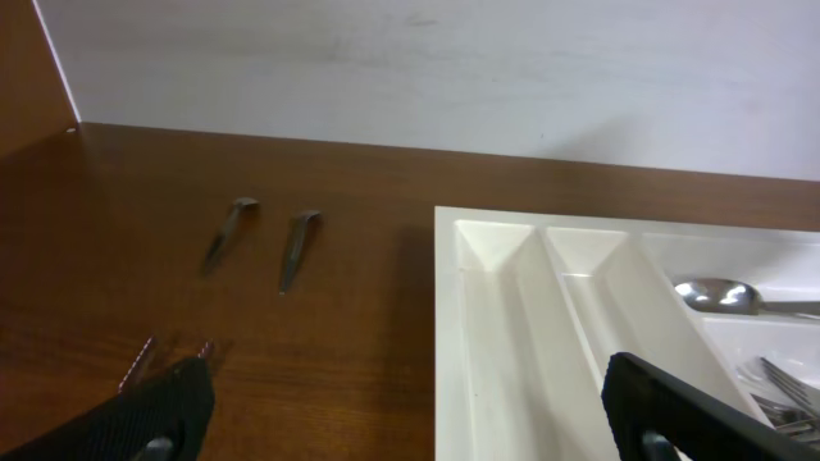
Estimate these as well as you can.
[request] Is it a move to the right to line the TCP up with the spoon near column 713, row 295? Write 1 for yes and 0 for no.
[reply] 1
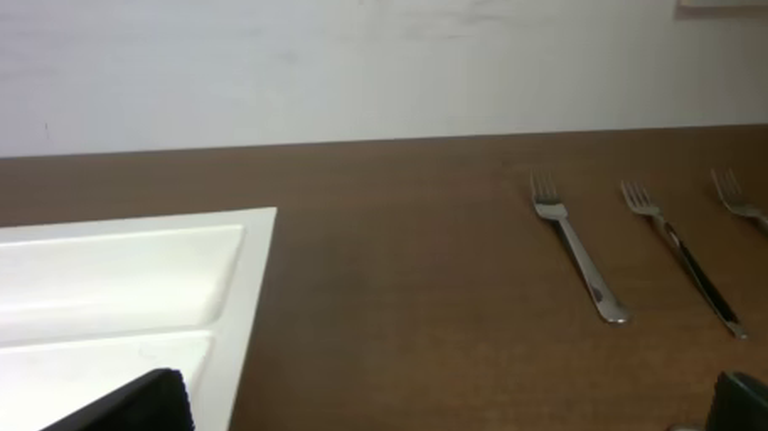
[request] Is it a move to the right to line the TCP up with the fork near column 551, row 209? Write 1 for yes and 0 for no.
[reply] 1
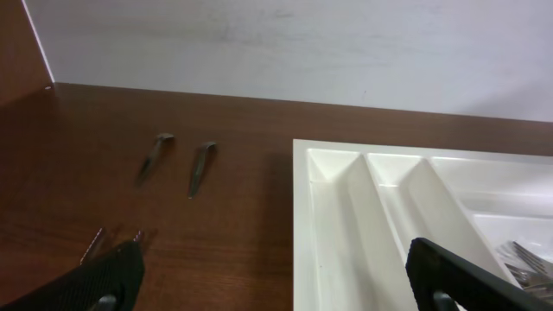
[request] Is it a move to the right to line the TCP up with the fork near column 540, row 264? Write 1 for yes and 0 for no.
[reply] 1
